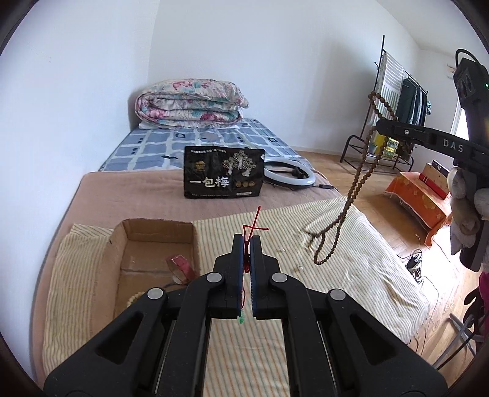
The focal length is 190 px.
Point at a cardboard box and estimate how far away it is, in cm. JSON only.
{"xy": [134, 244], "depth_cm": 34.6}
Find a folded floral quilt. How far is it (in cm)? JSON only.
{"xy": [192, 104], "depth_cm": 107.4}
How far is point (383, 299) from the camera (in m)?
0.30
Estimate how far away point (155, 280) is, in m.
0.30
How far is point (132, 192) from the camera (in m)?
0.50
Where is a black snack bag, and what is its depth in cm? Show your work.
Position in the image: (222, 173)
Edge pixels: (183, 172), (263, 172)
Size in pixels = 263 − 183 = 80 px
Physical size ≈ 23.3 cm
Depth = focal length × physical size / size in pixels = 190 × 23.3 / 80 = 55.3 cm
